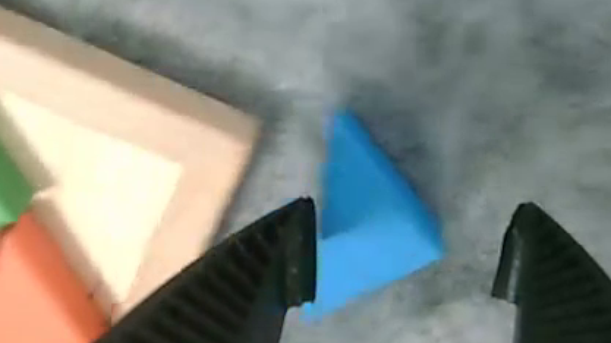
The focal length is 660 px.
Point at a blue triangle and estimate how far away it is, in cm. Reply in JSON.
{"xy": [380, 233], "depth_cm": 12.4}
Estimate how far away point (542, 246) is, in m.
0.11
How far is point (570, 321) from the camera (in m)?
0.10
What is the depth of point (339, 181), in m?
0.12
